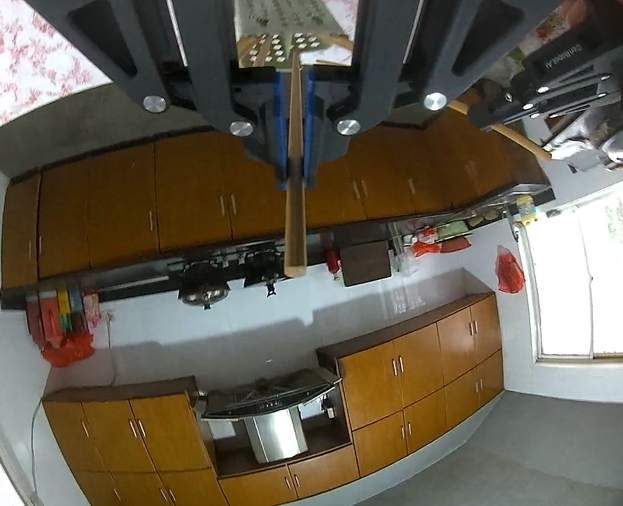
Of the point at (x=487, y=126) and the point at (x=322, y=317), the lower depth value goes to the point at (x=487, y=126).
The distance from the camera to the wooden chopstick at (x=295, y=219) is 0.10 meters.
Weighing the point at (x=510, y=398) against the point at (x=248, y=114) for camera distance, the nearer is the point at (x=248, y=114).
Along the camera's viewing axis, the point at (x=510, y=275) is 1.91 meters out.
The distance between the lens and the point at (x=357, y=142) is 1.71 meters.
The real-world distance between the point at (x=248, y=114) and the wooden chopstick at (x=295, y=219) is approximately 0.04 meters.
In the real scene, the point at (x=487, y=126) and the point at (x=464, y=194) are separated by 1.86 meters, point to point.
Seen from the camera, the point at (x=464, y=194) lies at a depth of 1.73 meters.
